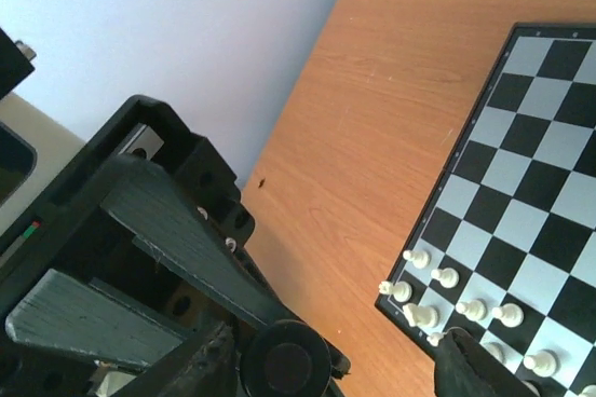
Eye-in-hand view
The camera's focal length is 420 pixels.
Estimate the left/right move needed to align the gripper with the board at (552, 209). In inches, please. Tell me briefly.

About 5.9 inches to the right.

